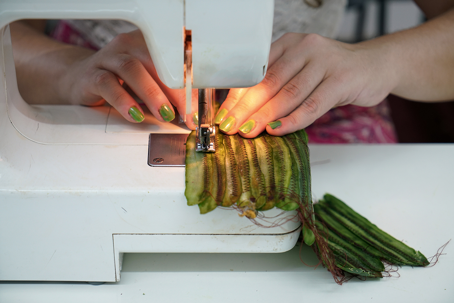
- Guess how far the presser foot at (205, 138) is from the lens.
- 16.2 inches.
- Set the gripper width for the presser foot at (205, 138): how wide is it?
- 0.6 inches.
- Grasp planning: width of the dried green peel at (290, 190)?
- 3.0 inches.
